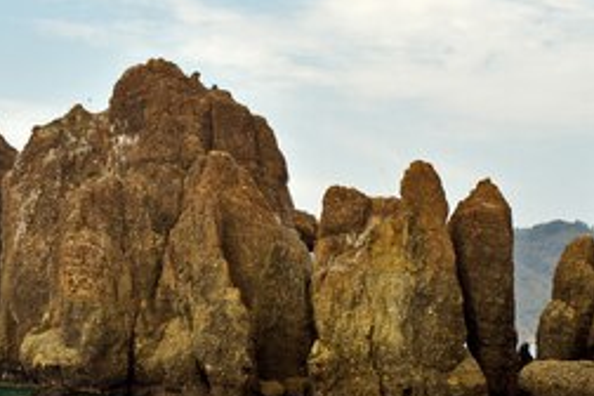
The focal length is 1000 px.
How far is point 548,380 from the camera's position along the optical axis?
2833 inches

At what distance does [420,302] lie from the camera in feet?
245

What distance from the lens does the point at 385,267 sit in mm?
76740

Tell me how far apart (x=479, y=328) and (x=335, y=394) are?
39.4 feet

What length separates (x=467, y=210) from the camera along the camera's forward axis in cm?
8040

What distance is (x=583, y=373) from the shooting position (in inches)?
2819

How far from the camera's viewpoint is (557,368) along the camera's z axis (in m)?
72.3

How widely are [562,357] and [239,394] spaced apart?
79.5ft

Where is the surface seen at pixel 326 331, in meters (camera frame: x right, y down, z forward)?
(2.17, 10.24, 77.18)

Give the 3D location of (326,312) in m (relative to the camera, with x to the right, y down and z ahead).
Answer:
(2.16, 8.80, 77.21)

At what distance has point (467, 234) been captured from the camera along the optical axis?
261ft

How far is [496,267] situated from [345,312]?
12.0 metres

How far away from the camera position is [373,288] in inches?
3003

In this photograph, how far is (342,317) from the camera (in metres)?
76.3

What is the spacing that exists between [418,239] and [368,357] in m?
9.55

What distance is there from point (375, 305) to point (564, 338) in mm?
13673

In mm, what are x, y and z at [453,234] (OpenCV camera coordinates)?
(12044, 2970, 80585)

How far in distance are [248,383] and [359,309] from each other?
1107 cm
